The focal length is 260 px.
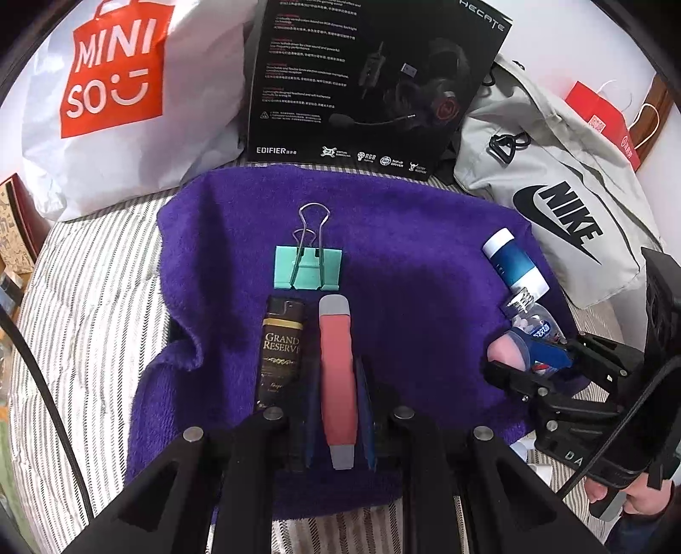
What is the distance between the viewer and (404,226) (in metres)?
0.217

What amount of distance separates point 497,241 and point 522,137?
0.146 metres

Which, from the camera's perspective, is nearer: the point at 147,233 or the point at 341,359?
the point at 341,359

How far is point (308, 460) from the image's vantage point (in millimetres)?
69

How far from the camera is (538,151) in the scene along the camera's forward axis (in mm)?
199

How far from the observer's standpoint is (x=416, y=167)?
10.37 inches

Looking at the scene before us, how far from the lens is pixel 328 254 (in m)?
0.161

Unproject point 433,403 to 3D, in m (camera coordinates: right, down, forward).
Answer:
(0.061, 0.068, 0.147)

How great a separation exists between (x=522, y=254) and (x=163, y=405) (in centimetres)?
28.8

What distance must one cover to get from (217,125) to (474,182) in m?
0.283

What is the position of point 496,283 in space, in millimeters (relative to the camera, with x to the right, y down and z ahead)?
(153, -12, 218)

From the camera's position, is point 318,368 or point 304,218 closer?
point 318,368

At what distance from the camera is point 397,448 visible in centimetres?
6.9

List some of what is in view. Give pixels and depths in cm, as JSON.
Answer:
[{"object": "Grand Reserve lighter", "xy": [281, 350], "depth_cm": 13.5}, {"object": "teal binder clip", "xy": [309, 269], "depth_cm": 16.1}, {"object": "purple towel", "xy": [404, 239], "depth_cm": 21.1}]

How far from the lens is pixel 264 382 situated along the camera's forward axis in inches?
4.89

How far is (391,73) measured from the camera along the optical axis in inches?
6.37

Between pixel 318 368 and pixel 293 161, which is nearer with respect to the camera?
pixel 318 368

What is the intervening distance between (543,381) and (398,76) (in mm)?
261
